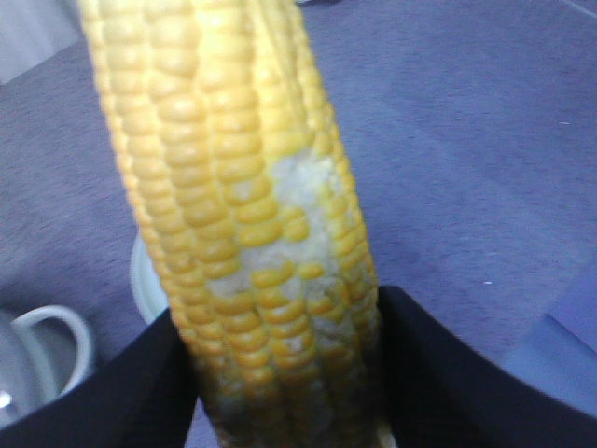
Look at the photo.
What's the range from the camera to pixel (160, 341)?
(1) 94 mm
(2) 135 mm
1
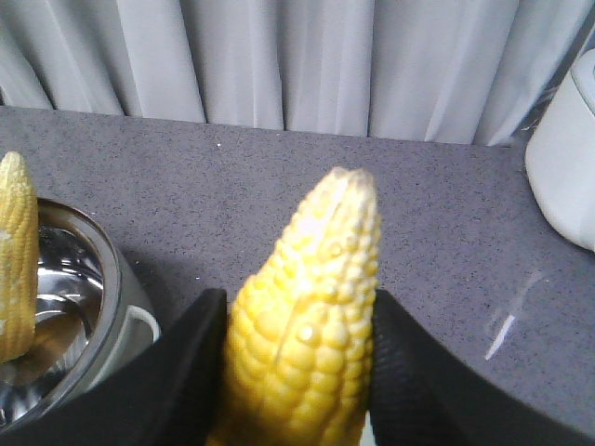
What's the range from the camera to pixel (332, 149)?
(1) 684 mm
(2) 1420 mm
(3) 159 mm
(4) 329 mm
1
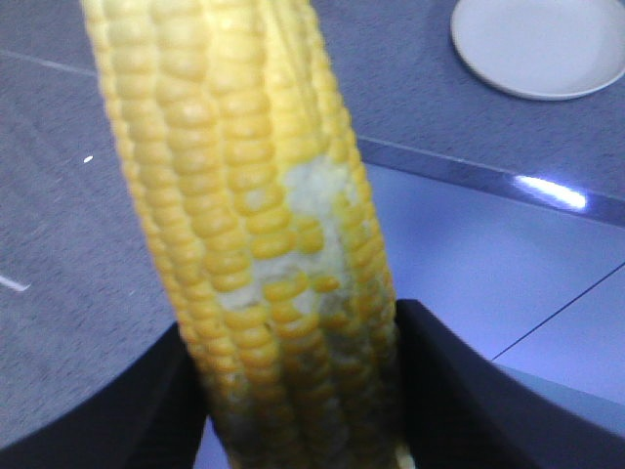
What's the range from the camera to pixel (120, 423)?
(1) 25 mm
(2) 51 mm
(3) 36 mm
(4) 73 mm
4
